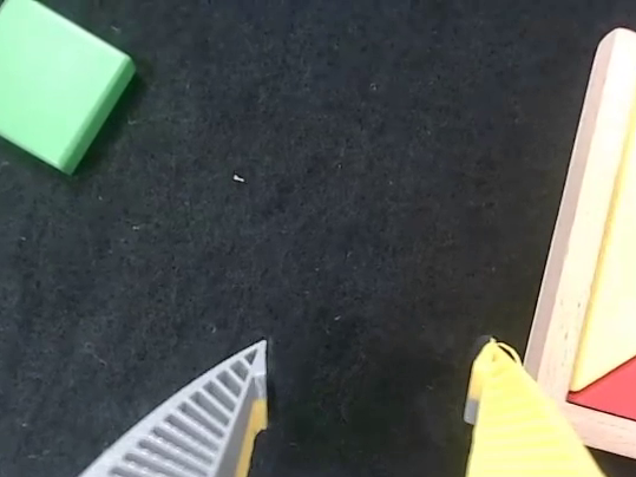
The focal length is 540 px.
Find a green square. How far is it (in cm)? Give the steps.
Location: (41, 80)
Edge pixels: (6, 138), (75, 24)
Span in pixels = √((75 - 6)² + (138 - 24)²) = 133 px
True span ≈ 3.6 cm
Distance from the camera = focal length · true span / span in pixels = 540 · 3.6 / 133 = 14.6 cm
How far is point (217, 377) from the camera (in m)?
0.116
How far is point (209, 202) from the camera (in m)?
0.152
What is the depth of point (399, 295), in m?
0.155
